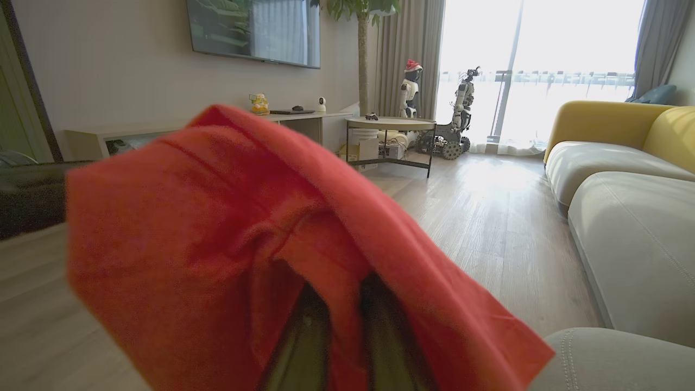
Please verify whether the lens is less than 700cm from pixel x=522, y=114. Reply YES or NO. YES
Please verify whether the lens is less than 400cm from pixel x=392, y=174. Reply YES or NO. YES
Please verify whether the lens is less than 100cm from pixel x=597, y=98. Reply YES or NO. NO
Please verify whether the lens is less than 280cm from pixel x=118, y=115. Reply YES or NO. YES
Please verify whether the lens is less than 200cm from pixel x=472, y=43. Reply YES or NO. NO
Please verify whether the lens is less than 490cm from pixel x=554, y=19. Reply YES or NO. YES
